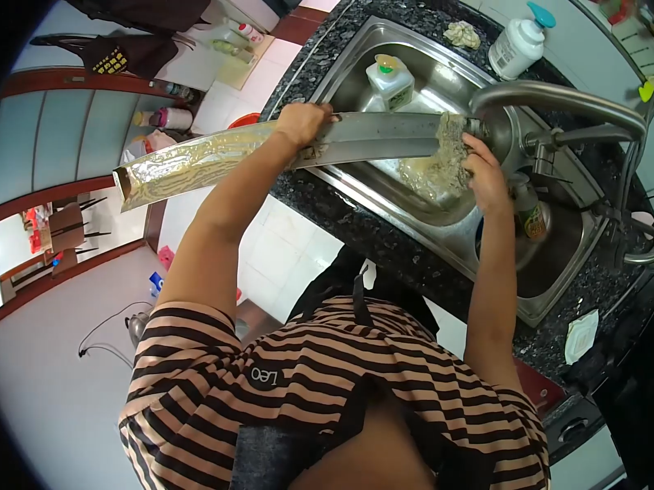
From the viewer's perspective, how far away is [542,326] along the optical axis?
447 mm

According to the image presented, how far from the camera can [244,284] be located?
5.557 feet

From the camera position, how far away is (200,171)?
18.31 inches

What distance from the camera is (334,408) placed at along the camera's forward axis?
180mm

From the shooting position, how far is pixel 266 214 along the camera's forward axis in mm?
1490

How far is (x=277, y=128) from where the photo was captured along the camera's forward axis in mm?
416

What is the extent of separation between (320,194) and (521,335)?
2.046 feet

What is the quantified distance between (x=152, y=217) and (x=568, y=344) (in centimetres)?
272.1

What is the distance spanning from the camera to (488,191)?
0.330 meters

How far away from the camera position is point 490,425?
5.77 inches

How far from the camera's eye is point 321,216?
21.28 inches

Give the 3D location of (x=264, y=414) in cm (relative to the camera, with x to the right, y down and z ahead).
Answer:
(-5.5, 13.8, 16.7)

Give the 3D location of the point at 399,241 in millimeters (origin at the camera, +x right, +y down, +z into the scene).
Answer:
(151, -7, 514)

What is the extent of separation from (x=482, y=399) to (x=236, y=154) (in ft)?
1.880

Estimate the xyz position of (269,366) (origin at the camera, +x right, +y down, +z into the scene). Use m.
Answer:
(-0.056, 0.114, 0.212)
